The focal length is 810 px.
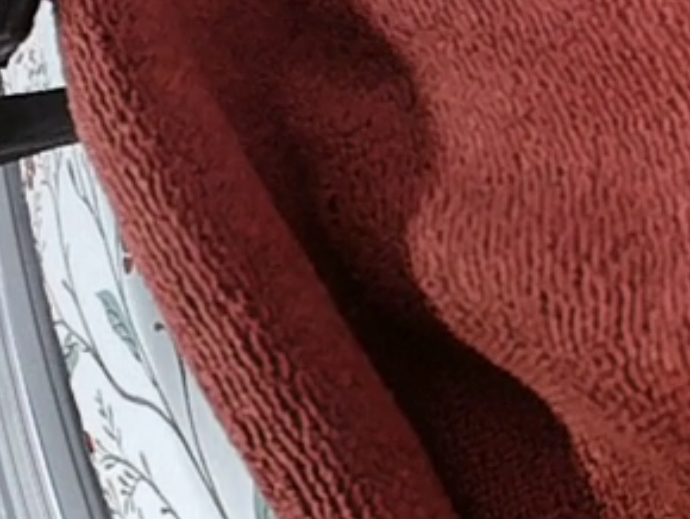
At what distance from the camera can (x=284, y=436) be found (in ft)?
0.302

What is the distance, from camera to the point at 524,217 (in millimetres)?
91

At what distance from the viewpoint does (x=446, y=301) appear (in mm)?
99

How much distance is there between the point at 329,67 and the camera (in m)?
0.116

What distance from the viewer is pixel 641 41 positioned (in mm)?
80

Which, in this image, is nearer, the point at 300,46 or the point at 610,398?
the point at 610,398

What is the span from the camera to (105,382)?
0.210 meters

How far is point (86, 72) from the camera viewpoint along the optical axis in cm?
10.8

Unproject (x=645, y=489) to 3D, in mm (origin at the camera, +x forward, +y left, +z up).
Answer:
(83, -33, -26)

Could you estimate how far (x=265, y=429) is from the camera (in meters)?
0.094

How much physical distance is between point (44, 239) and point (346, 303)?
0.169m

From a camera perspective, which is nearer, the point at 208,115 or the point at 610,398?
the point at 610,398

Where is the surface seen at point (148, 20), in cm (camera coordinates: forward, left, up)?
(11.1, 2.9, 3.4)

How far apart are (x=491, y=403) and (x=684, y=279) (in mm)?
33

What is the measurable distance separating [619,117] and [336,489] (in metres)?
0.051

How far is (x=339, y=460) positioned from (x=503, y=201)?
0.036 metres

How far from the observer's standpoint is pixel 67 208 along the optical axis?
0.230 metres

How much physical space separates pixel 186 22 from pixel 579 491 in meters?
0.088

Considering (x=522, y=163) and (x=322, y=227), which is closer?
(x=522, y=163)

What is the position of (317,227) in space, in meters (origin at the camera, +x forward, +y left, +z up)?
(0.114, 0.004, 0.004)
